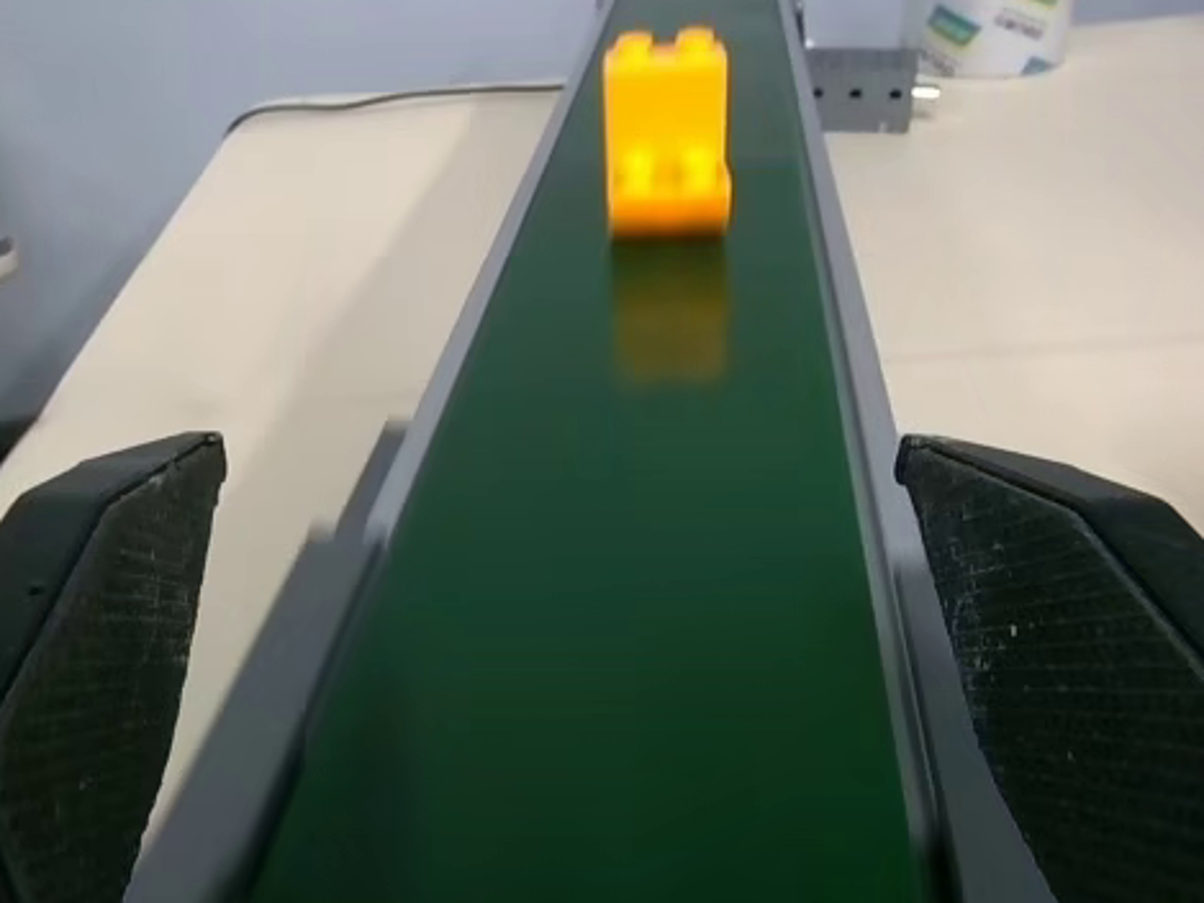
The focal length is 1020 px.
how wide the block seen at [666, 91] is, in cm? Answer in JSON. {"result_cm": 2.8}
